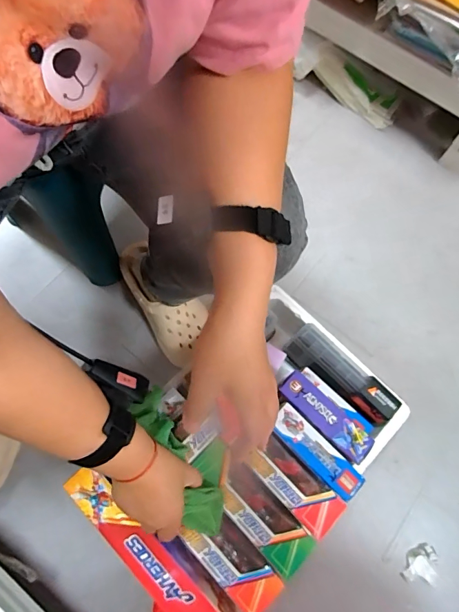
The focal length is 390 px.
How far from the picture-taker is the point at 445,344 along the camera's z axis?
0.806m

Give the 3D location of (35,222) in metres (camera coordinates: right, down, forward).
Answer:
(-0.406, -0.175, 0.806)

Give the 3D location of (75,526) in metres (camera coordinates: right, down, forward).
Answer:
(-0.271, 0.387, 0.677)

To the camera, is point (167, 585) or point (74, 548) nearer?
point (167, 585)

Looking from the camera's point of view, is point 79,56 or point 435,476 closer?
point 79,56

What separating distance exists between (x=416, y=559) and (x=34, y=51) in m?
0.845

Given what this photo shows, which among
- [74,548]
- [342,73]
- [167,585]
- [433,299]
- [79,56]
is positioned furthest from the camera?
[342,73]

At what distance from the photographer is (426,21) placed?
0.655 m

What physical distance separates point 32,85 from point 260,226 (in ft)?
0.541

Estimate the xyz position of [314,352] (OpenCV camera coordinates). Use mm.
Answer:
(142, 78, 645)

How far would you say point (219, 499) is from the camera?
1.565ft

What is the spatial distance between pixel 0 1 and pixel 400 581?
2.835ft

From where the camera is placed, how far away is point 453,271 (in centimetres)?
85.8

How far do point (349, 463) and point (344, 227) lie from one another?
0.559 metres

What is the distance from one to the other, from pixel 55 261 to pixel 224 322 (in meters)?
0.649

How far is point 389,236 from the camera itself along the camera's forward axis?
0.893m

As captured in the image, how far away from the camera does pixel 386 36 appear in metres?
0.780

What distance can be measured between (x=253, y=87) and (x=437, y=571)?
79.8 cm

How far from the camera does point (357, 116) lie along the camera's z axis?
955mm

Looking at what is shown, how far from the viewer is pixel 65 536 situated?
66.0 cm

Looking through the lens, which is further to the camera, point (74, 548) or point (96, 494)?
point (74, 548)

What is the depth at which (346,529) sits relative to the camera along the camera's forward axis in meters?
0.706

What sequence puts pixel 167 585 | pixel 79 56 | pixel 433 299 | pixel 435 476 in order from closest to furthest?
pixel 79 56
pixel 167 585
pixel 435 476
pixel 433 299
